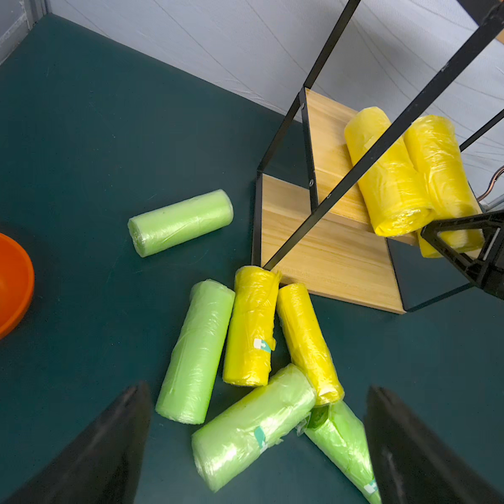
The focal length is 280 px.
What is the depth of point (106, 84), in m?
0.480
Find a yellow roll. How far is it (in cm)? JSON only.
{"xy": [250, 340], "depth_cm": 32.7}
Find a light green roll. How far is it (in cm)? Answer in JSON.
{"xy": [172, 224], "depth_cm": 36.2}
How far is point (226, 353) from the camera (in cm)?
33.2
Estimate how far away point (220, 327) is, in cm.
32.6
